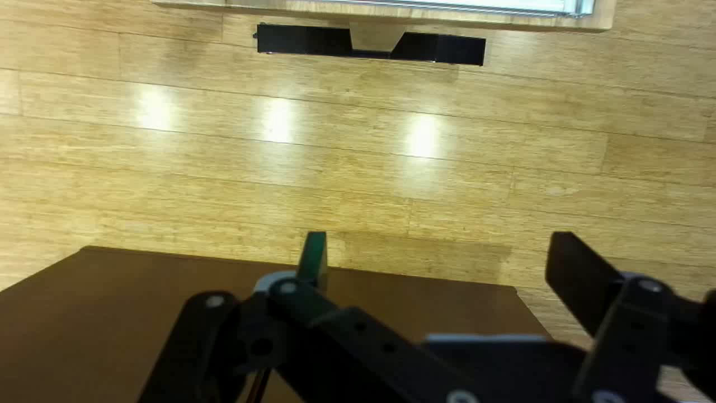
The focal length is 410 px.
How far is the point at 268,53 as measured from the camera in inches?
46.85

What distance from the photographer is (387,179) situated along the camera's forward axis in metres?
1.317

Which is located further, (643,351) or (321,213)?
(321,213)

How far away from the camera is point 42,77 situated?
1.228 metres

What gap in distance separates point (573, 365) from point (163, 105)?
1.370 meters

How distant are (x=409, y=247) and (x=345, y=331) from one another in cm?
130.5

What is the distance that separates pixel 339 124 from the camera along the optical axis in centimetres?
126.6

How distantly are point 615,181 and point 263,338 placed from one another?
4.825 feet

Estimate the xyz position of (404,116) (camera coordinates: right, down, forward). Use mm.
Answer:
(135, -271, 1259)

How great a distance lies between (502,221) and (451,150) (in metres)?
0.295

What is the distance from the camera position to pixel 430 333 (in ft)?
3.514

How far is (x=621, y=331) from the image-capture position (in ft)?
0.298

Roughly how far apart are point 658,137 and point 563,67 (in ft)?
1.269

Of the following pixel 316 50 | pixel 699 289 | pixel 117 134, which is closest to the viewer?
pixel 316 50

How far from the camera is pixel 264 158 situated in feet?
4.248

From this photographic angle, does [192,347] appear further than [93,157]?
No

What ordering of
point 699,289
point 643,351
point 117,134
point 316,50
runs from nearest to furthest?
point 643,351 < point 316,50 < point 117,134 < point 699,289

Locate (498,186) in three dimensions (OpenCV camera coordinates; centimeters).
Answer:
(44.4, -5.9, 132.0)

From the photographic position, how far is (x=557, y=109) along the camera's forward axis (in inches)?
49.51

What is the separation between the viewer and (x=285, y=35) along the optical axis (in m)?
1.156

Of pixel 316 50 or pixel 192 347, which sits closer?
pixel 192 347

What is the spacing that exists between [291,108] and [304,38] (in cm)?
20.6

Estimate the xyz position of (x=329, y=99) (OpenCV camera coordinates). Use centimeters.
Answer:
(-9.4, -31.9, 124.4)
